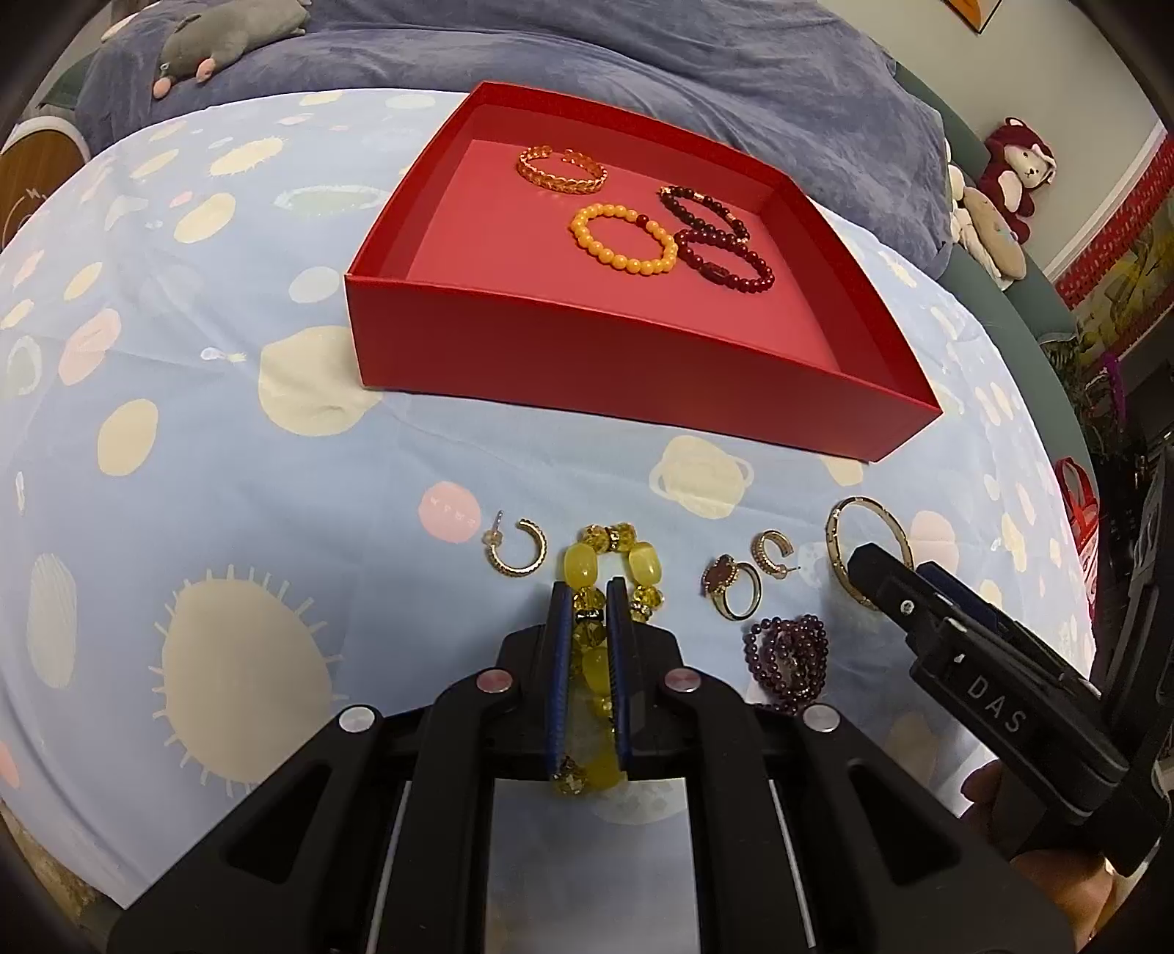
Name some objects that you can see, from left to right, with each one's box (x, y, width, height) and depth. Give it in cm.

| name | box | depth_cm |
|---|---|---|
| red box | [346, 83, 595, 377] | 17.6 |
| gold bangle | [516, 145, 92, 49] | 25.2 |
| yellow bead bracelet | [554, 523, 109, 272] | 11.6 |
| orange bead bracelet | [569, 203, 108, 73] | 21.1 |
| dark red bead bracelet | [658, 186, 92, 58] | 26.1 |
| dark red bead bracelet | [674, 229, 100, 64] | 22.7 |
| gold ring | [702, 554, 60, 68] | 14.1 |
| dark red bead bracelet | [743, 614, 85, 101] | 13.7 |
| gold ring | [751, 529, 50, 51] | 15.4 |

